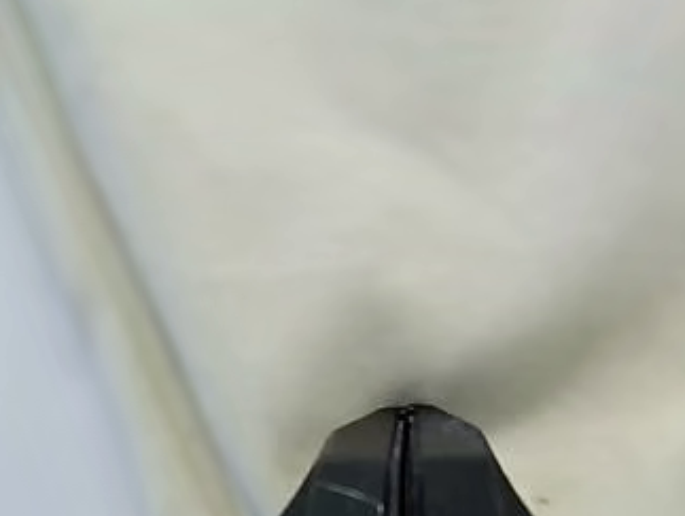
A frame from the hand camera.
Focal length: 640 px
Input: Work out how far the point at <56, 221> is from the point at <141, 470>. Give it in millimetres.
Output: 45 millimetres
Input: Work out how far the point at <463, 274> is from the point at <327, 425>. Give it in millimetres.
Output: 29 millimetres
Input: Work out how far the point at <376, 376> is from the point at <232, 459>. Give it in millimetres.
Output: 25 millimetres
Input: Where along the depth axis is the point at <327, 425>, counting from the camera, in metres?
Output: 0.090 metres
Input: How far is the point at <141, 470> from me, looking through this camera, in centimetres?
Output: 9.9 centimetres
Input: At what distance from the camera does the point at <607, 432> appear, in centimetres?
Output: 8.3 centimetres
